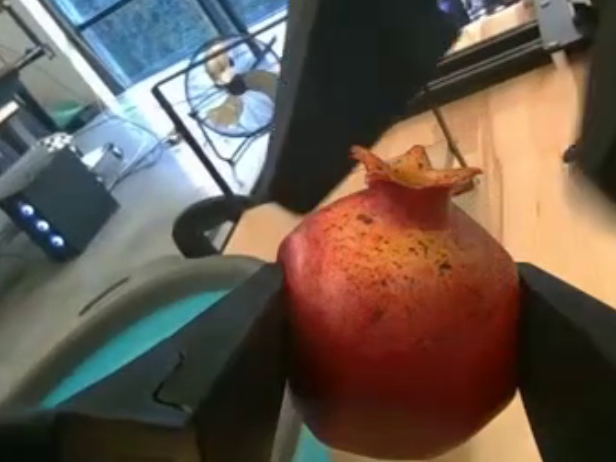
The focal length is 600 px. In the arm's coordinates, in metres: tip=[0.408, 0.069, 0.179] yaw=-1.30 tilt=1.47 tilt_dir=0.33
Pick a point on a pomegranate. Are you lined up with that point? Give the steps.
Pomegranate: at (398, 274)
Where the gripper would land if lowered straight down: (407, 291)
Offset right in the image ≈ 0.004 m
Offset up in the image ≈ -0.014 m (measured in the arm's xy plane; from this camera angle, the point appears above the landing spot)
Image right, in the arm's axes = (cos(yaw), sin(yaw)) = (cos(-1.30), sin(-1.30)) = (0.267, -0.964)
Image up, in the arm's axes = (-sin(yaw), cos(yaw)) = (0.964, 0.267)
Move = offset right × image right + offset up × image up = 0.004 × (0.267, -0.964) + (-0.014) × (0.964, 0.267) = (-0.012, -0.008) m
Target = tip + move = (0.408, 0.069) + (-0.012, -0.008) = (0.396, 0.061) m
Distance to move = √((-0.012)² + (-0.008)²) = 0.014 m
Lined up (within 0.02 m)? 0.014 < 0.02, so yes
